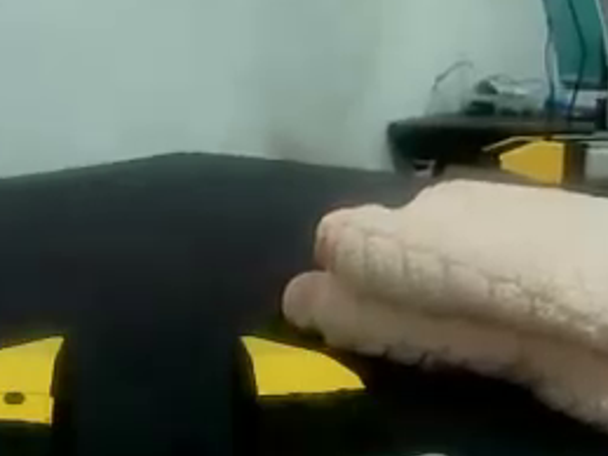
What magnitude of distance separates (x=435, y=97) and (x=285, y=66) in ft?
2.536

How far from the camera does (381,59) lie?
1263mm

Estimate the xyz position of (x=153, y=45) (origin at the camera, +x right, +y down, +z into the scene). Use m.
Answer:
(-0.227, -0.279, 0.701)

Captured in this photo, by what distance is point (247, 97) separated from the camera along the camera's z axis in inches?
35.19

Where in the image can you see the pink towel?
(515, 299)

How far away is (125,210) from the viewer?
1.370ft

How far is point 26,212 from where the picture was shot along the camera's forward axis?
389 millimetres

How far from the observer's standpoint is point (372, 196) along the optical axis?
48.7 centimetres

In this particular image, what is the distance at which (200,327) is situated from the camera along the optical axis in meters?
0.225

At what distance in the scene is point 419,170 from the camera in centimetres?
138.1

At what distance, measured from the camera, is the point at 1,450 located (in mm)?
69

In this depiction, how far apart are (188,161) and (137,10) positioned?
0.800ft

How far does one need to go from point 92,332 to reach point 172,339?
36 millimetres

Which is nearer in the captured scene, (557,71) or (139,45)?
(139,45)

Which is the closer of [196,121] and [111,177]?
[111,177]

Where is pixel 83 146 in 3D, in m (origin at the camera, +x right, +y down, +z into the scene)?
(-0.308, -0.110, 0.640)

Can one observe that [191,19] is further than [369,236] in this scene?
Yes

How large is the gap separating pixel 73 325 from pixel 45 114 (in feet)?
1.570
